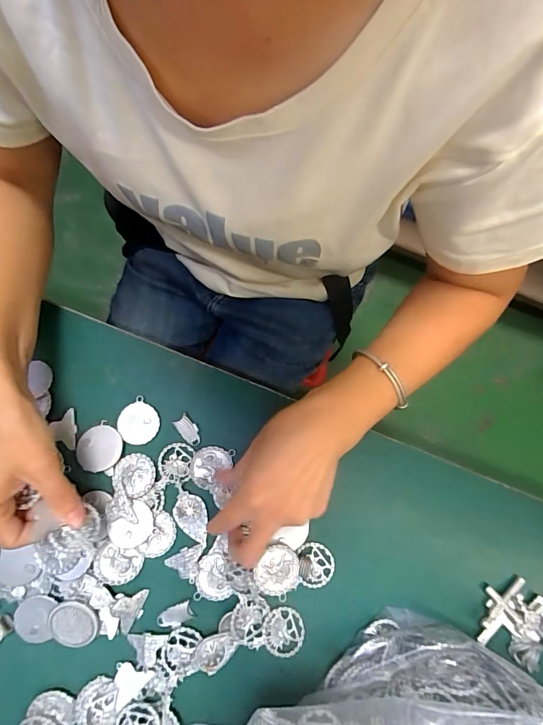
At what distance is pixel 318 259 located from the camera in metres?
0.301

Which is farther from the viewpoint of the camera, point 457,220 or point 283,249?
point 283,249

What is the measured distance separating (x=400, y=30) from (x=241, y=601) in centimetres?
38.2

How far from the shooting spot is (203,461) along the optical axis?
339mm

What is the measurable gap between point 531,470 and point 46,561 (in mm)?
1141

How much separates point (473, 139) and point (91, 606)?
41.1cm

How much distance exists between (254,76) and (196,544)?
1.094ft

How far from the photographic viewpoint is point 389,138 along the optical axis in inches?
7.98

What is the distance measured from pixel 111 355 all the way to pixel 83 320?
0.147ft

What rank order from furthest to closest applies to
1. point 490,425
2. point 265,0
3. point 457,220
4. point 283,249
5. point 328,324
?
point 490,425, point 328,324, point 283,249, point 457,220, point 265,0

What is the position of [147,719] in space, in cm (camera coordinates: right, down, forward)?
(-9.6, 27.7, 29.4)

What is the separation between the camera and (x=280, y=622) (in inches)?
12.36

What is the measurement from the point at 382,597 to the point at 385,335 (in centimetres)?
22.3

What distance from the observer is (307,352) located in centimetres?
50.4

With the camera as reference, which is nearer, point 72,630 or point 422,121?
point 422,121

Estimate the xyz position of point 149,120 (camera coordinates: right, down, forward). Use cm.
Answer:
(-7.5, -14.9, 23.3)

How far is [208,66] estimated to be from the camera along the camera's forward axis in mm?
193

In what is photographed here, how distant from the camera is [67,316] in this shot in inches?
14.42

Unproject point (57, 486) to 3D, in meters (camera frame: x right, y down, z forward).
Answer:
(-0.151, 0.087, 0.267)

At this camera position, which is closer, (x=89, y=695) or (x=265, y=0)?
(x=265, y=0)

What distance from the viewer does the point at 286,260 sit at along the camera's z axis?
0.305 metres

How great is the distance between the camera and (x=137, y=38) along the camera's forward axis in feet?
0.637

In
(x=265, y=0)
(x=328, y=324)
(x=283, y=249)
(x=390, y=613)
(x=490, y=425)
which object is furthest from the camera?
(x=490, y=425)
